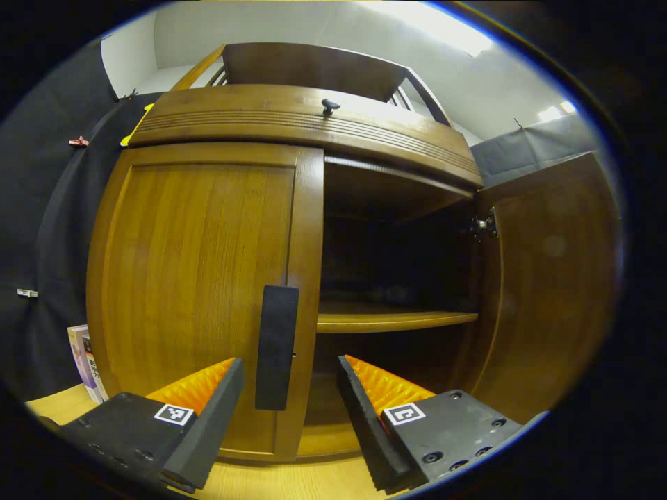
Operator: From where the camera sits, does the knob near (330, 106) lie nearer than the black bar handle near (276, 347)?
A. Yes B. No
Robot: B.
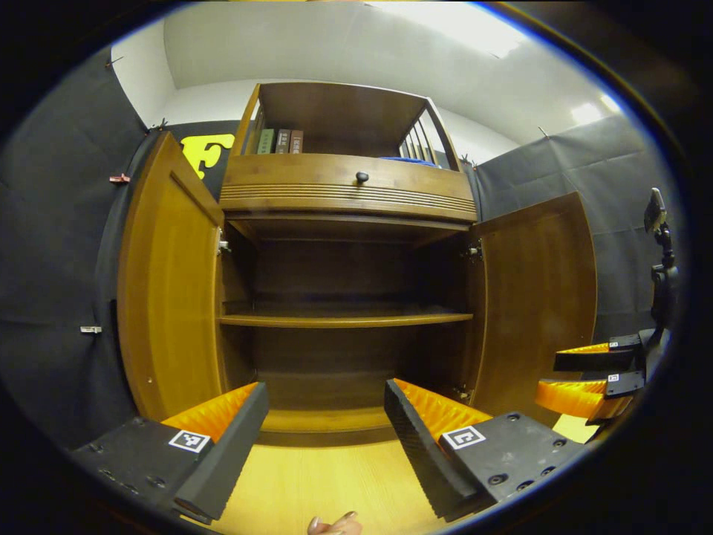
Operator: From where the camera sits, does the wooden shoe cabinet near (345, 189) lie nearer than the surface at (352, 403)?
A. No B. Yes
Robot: B.
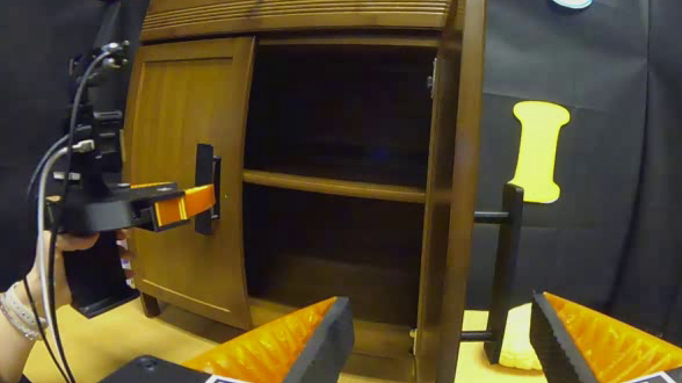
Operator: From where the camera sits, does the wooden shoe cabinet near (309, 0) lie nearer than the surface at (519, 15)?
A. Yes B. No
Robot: A.
